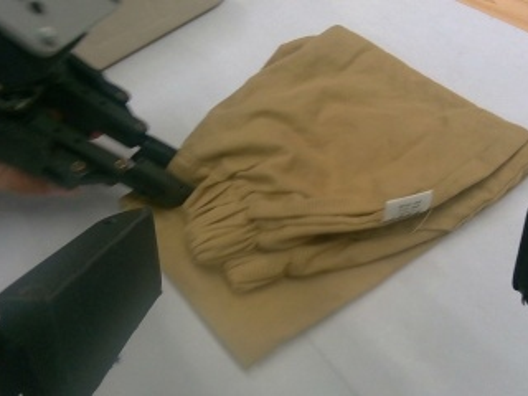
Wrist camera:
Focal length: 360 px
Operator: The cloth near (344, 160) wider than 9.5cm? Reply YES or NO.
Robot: YES
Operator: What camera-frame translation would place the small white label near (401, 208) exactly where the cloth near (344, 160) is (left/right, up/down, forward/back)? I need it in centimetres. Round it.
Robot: left: 2cm / up: 3cm / forward: 5cm
